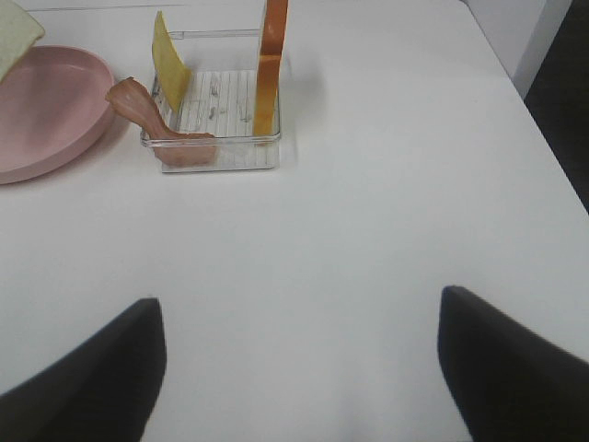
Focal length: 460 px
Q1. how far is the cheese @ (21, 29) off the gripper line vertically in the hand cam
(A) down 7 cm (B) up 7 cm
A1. (B) up 7 cm

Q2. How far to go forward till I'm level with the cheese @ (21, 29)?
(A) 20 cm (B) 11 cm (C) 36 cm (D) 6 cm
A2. (C) 36 cm

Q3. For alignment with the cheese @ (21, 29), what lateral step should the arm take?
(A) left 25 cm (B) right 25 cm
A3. (A) left 25 cm

